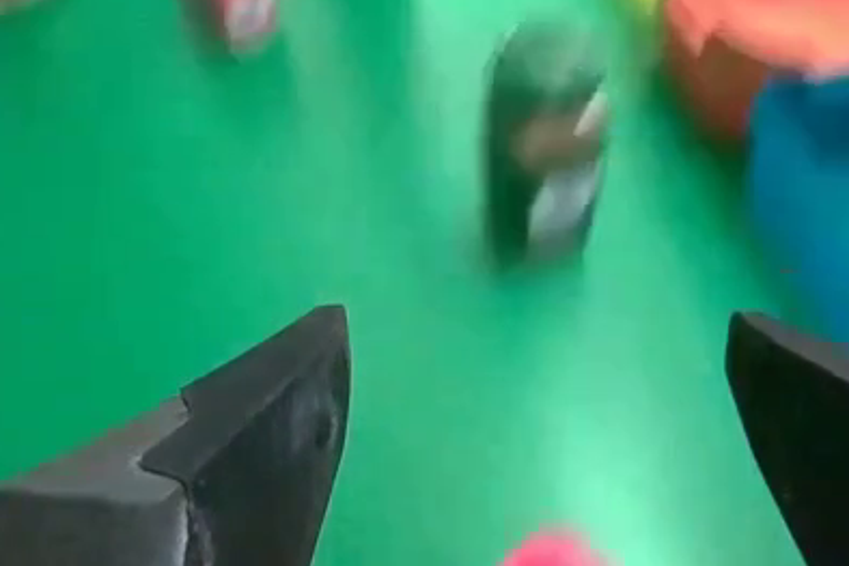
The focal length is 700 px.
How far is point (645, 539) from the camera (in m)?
0.259
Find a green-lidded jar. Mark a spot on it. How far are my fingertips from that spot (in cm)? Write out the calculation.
Where the fingertips would meet: pixel (548, 334), depth: about 10.9 cm
Green-lidded jar: pixel (548, 108), depth: about 27.2 cm
Forward = object depth - fingertip depth = 27.2 - 10.9 = 16.3 cm
Right of the fingertips: about 1.6 cm
Down from the fingertips: about -6.0 cm
Total distance = sqrt(forward^2 + right^2 + down^2) = sqrt(16.3^2 + 1.6^2 + (-6.0)^2) = 17.4 cm
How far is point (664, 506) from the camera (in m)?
0.267
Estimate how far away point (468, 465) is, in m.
0.279
